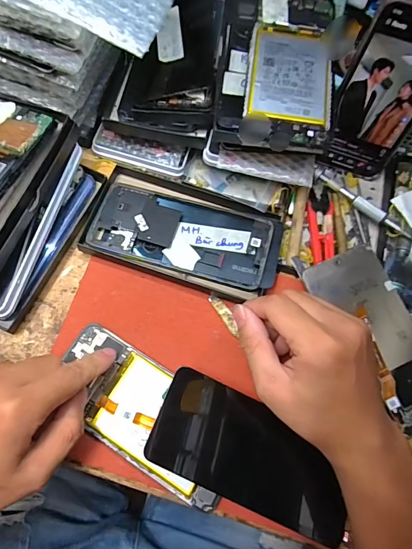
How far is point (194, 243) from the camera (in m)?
0.349
